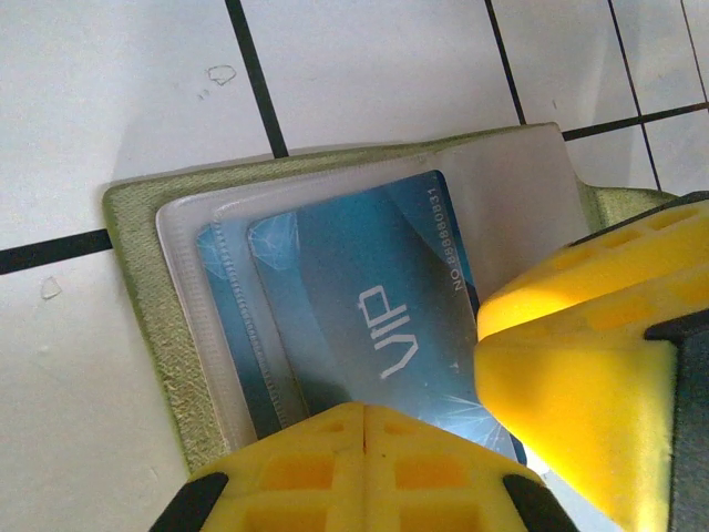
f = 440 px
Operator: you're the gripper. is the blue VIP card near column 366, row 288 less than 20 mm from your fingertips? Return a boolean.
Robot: False
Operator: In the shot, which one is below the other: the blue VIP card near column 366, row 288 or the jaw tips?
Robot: The jaw tips
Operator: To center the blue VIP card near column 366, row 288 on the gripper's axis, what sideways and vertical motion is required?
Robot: 2 mm to the right; 24 mm up
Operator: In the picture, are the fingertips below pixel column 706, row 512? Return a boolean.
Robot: False
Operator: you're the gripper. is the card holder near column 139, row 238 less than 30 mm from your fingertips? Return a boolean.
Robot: False
